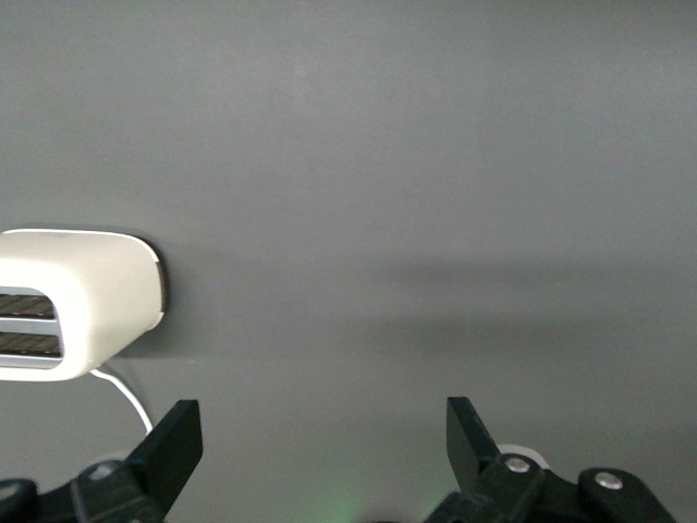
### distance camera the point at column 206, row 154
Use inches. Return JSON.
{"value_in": 20.4}

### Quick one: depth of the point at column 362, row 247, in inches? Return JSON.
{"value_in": 21.1}

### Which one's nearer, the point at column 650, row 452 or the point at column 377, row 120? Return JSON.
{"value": "point at column 377, row 120"}

